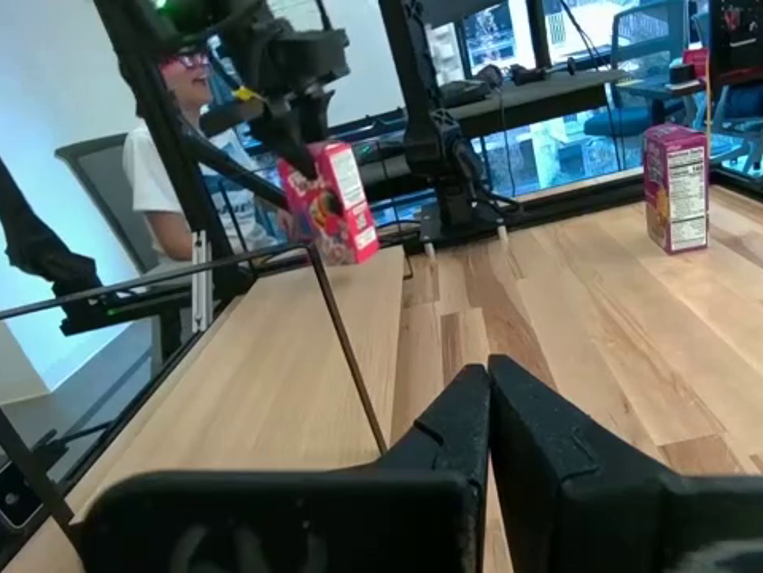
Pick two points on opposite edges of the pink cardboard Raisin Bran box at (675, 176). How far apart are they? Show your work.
Physical size ≈ 13.3 cm
Opposite edges: (674, 124), (678, 251)
Apparent size = √((678 − 674)² + (251 − 124)²) = 127 px
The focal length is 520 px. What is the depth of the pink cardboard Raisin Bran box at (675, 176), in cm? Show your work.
Depth = focal length × physical size / apparent size = 520 × 13.3 / 127 = 54.5 cm
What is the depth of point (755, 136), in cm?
296.0
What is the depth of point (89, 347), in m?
3.28
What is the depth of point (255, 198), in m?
0.75
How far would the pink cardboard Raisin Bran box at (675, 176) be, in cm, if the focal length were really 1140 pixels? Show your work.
Depth = focal length × physical size / apparent size = 1140 × 13.3 / 127 = 119.4 cm
